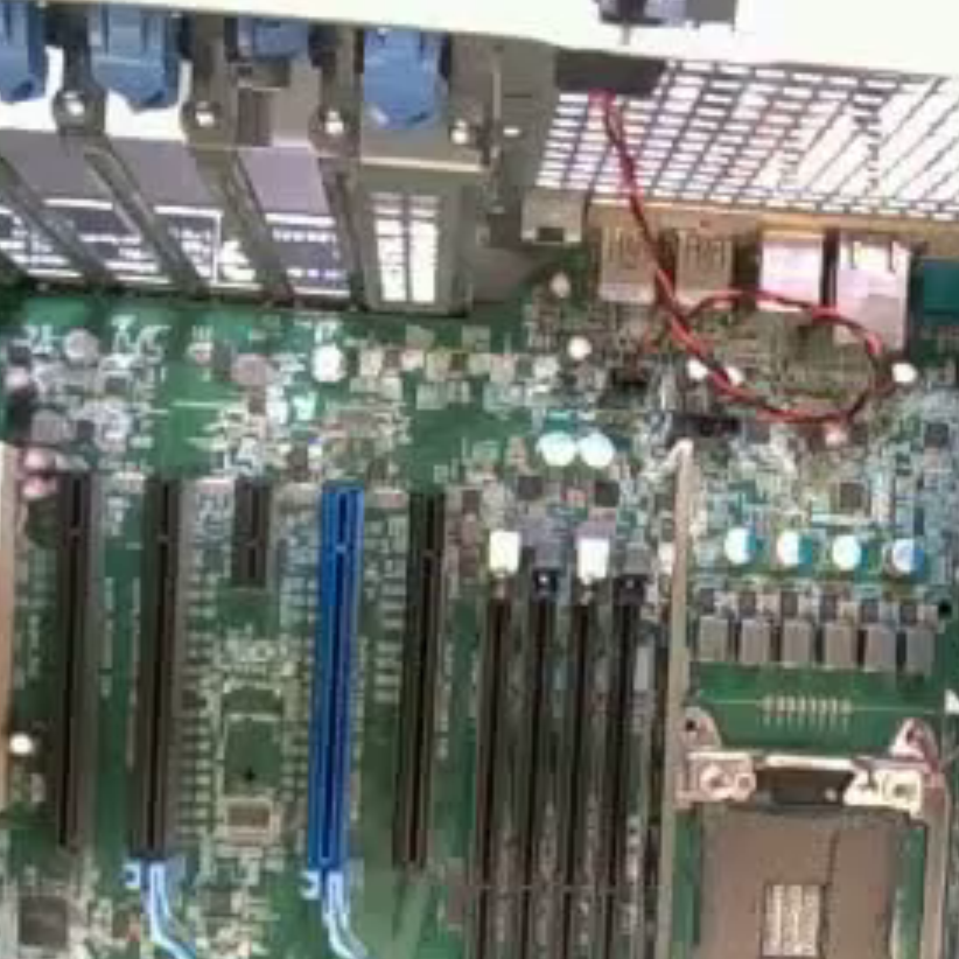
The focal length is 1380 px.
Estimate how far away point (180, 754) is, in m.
0.329
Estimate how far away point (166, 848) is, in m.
0.324
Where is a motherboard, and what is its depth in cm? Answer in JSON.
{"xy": [365, 712], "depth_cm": 33.2}
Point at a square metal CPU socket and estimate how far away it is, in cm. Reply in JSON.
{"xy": [799, 887], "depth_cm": 34.3}
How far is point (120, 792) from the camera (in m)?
0.328
